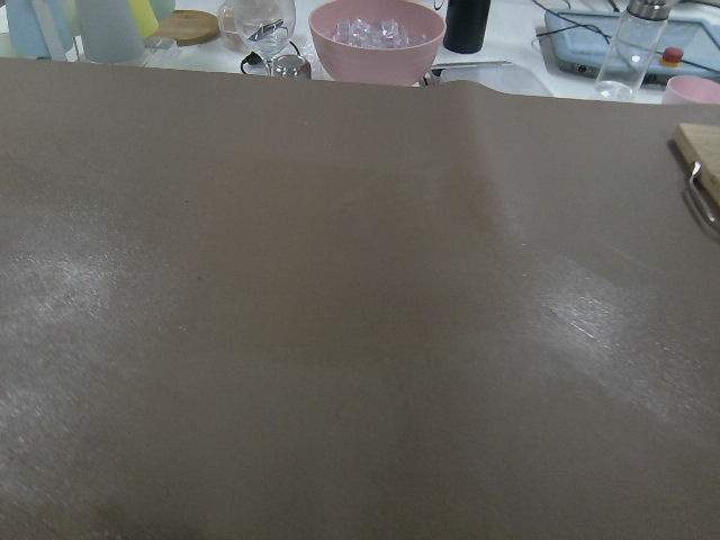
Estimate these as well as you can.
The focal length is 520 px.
how much deeper in the frame is the spot at (439, 28) than the spot at (630, 108)
Give it in cm.
17.0 cm

how much deeper in the frame is the spot at (339, 55) than the spot at (356, 192)
Give it in cm.
23.1 cm

how much deeper in the frame is the spot at (395, 309) than the spot at (309, 466)
Give it in cm.
7.9 cm

From this vantage point, how far off is the spot at (543, 398)? Give it in cm.
32.9 cm

What is the Euclidean distance between the spot at (339, 55) and the spot at (309, 466)? Give it in cm.
56.4 cm

Estimate how far the spot at (543, 398) lies from the spot at (356, 192) in the physical scene. Give it in cm.
23.5 cm

